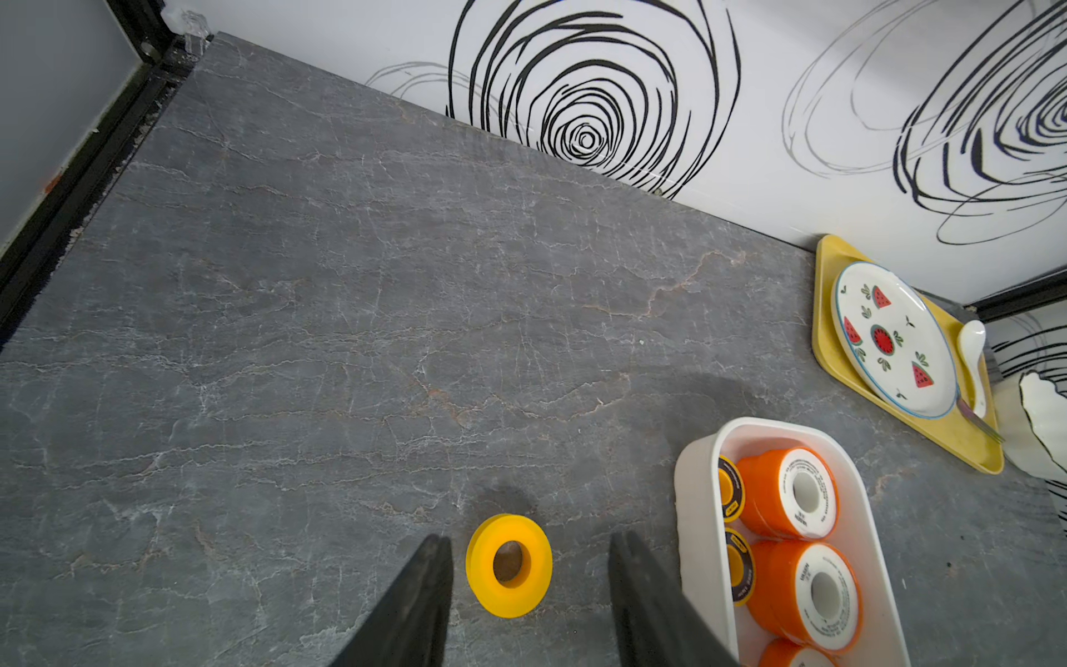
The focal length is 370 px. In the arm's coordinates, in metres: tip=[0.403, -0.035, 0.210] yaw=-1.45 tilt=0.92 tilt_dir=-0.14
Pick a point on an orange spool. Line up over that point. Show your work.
Orange spool: pixel (806, 605)
Spot straight below the gripper: (440, 523)
Error right in the image: about 0.274 m
Error up in the image: about -0.054 m
Image right, in the arm's axes = (cos(yaw), sin(yaw)) = (cos(-1.45), sin(-1.45)) = (0.121, -0.993)
Image up, in the arm's axes = (-sin(yaw), cos(yaw)) = (0.993, 0.121)
Move = error right * image right + error up * image up = 0.274 * (0.121, -0.993) + (-0.054) * (0.993, 0.121) = (-0.020, -0.279) m
New position = tip + move = (0.403, -0.035) + (-0.020, -0.279) = (0.383, -0.314) m
Length of the move = sqrt((-0.020)^2 + (-0.279)^2) = 0.280 m
Lined up before the move (within 0.02 m)? 0.280 >= 0.02, so no
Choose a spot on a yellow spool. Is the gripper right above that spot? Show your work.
Yellow spool: pixel (509, 598)
Spot straight below the gripper: (440, 523)
Error right in the image: about 0.045 m
Error up in the image: about -0.042 m
Image right, in the arm's axes = (cos(yaw), sin(yaw)) = (cos(-1.45), sin(-1.45)) = (0.121, -0.993)
Image up, in the arm's axes = (-sin(yaw), cos(yaw)) = (0.993, 0.121)
Move = error right * image right + error up * image up = 0.045 * (0.121, -0.993) + (-0.042) * (0.993, 0.121) = (-0.036, -0.050) m
New position = tip + move = (0.403, -0.035) + (-0.036, -0.050) = (0.367, -0.085) m
Length of the move = sqrt((-0.036)^2 + (-0.050)^2) = 0.062 m
Lined up (within 0.02 m)? 0.062 >= 0.02, so no
